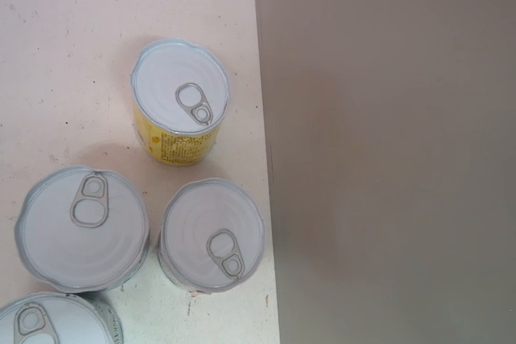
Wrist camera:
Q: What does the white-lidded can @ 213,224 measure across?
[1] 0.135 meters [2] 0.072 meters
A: [2]
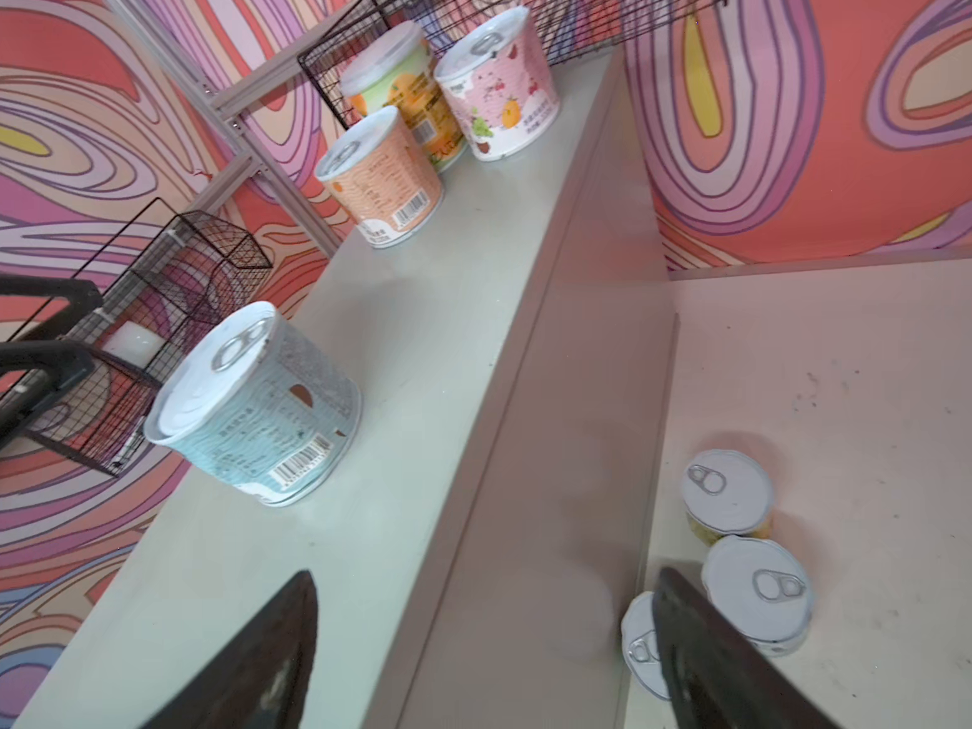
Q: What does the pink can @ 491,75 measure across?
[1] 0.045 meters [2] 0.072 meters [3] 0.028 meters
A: [2]
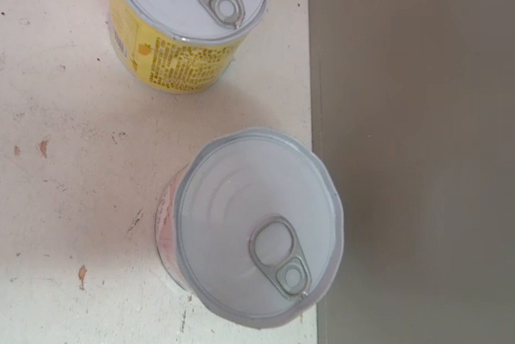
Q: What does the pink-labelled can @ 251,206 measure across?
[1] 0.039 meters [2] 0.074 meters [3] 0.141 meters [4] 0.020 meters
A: [2]
